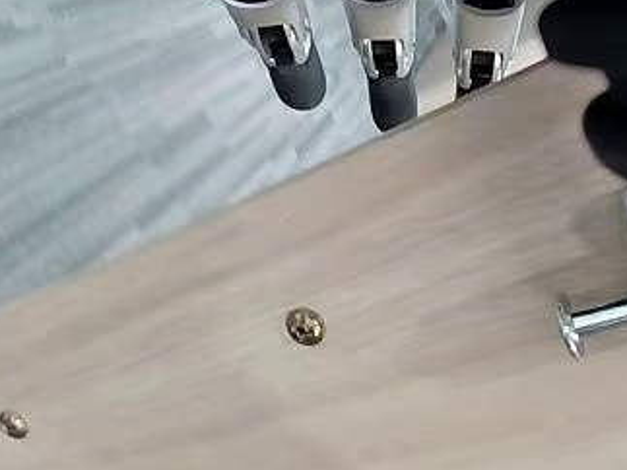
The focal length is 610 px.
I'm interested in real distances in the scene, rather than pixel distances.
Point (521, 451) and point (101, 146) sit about 1.08 meters from each other.
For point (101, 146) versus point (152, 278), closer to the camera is point (152, 278).
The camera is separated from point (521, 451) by 0.14 meters.
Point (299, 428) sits 0.16 meters from the camera.
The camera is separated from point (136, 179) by 1.16 meters.
